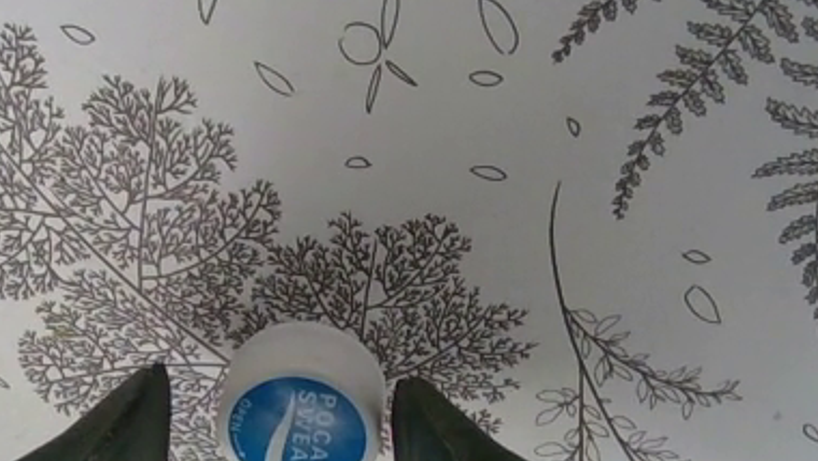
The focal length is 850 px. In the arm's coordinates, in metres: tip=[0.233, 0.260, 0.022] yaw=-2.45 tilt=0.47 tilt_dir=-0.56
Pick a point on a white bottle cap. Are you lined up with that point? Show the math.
White bottle cap: at (302, 399)
Going straight down, the gripper lands at: (280, 392)
Error right in the image ≈ 0.004 m
Error up in the image ≈ 0.003 m
Image right, in the arm's axes = (cos(yaw), sin(yaw)) = (cos(-2.45), sin(-2.45)) = (-0.770, -0.638)
Image up, in the arm's axes = (-sin(yaw), cos(yaw)) = (0.638, -0.770)
Move = error right × image right + error up × image up = 0.004 × (-0.770, -0.638) + 0.003 × (0.638, -0.770) = (-0.001, -0.005) m
Goal = tip + move = (0.233, 0.260) + (-0.001, -0.005) = (0.232, 0.255) m
Distance to move = √((-0.001)² + (-0.005)²) = 0.005 m
Lined up (within 0.02 m)? 0.005 < 0.02, so yes
